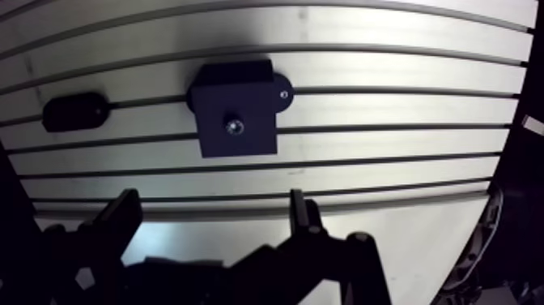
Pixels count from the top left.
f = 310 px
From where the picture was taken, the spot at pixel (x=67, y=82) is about 31.9 centimetres away.
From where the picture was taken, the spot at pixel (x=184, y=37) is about 30.1 centimetres away.
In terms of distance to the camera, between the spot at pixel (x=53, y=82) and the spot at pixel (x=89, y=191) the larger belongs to the spot at pixel (x=89, y=191).
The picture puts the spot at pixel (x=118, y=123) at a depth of 35.7 centimetres.
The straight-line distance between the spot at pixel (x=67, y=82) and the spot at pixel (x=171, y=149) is 16.4 centimetres.
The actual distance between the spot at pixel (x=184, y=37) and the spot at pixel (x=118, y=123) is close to 14.1 centimetres.
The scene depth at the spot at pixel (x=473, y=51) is 30.7 centimetres.
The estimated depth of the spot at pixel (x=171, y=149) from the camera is 38.0 centimetres.
